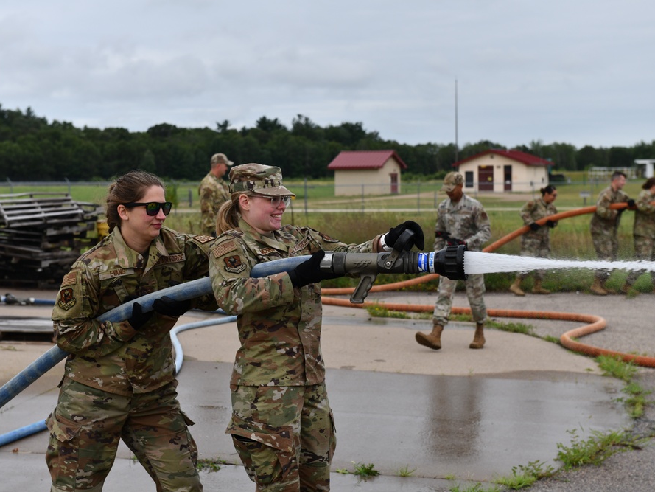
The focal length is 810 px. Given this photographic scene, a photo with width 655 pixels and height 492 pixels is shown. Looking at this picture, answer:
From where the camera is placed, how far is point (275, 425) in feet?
11.7

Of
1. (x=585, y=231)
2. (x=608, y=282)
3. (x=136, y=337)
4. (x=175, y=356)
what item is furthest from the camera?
(x=585, y=231)

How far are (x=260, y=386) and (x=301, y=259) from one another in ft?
1.96

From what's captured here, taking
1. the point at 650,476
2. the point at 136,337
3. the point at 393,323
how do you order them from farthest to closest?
the point at 393,323, the point at 650,476, the point at 136,337

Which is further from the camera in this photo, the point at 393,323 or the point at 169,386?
the point at 393,323

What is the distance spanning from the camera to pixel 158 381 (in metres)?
3.77

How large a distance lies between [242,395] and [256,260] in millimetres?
631

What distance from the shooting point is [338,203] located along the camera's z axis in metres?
32.9

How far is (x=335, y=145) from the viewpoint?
65.5 meters

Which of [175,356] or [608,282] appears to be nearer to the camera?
[175,356]

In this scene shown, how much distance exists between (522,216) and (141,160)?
116 feet

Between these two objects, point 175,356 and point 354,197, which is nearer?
point 175,356

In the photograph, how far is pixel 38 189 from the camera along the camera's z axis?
47.2 meters

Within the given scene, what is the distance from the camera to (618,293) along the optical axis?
12.7 meters

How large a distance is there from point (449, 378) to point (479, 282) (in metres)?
1.54

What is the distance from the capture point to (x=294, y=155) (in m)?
56.9

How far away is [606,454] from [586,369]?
2.71m

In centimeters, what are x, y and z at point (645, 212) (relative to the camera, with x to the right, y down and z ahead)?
(521, -54, 1335)

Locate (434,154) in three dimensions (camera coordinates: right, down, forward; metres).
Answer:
(9.67, -8.28, 73.49)

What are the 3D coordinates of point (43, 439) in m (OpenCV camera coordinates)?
(-2.07, 1.40, 5.85)

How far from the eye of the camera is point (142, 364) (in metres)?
3.73

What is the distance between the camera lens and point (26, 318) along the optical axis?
32.4 feet

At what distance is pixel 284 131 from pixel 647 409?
58.1m
